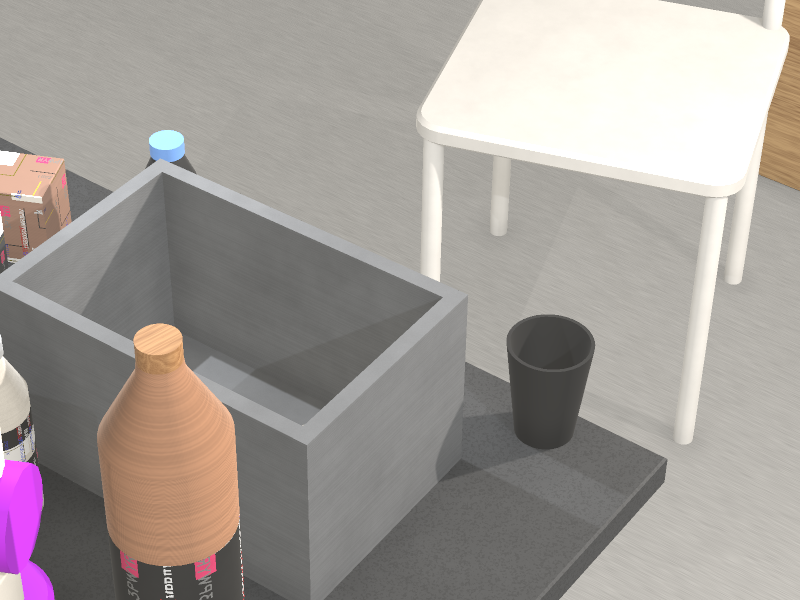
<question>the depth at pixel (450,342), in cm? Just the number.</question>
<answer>148</answer>
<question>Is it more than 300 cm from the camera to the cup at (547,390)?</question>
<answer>no</answer>
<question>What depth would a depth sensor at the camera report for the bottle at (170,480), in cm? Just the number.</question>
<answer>123</answer>
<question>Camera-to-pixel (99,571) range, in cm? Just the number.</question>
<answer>148</answer>
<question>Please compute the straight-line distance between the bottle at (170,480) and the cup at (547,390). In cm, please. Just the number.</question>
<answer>41</answer>
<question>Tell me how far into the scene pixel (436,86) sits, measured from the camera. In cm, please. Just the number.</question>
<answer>265</answer>
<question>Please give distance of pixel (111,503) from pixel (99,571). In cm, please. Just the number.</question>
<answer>23</answer>
